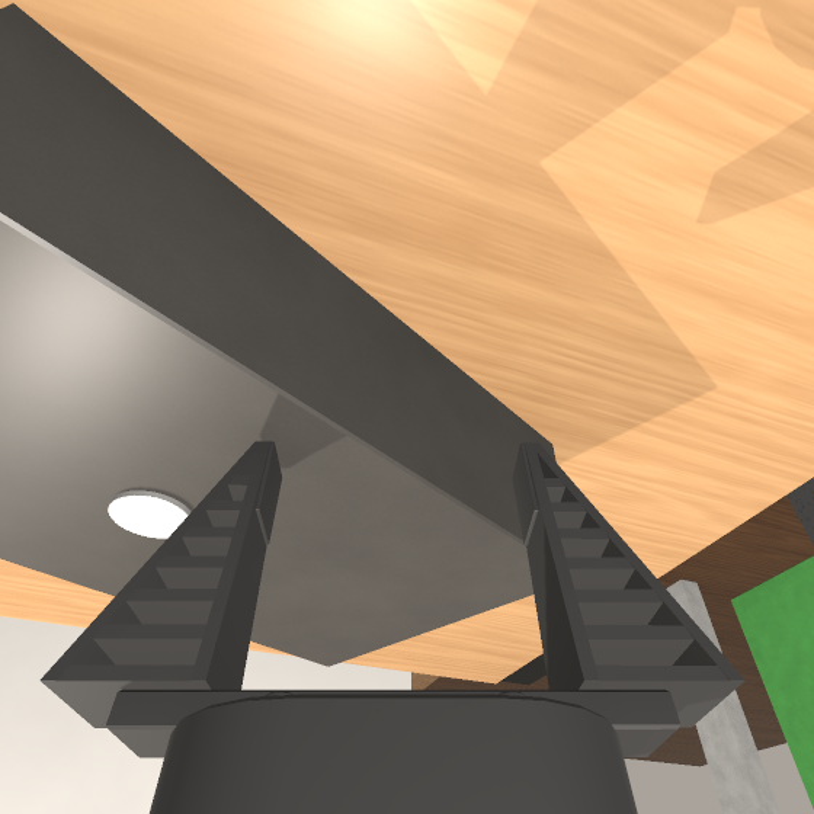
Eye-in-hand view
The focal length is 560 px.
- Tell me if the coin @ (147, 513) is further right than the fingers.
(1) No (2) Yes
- (1) No
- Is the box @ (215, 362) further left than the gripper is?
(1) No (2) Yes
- (2) Yes
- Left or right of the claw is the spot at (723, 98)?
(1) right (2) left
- (1) right
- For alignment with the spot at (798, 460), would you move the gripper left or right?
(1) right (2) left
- (1) right
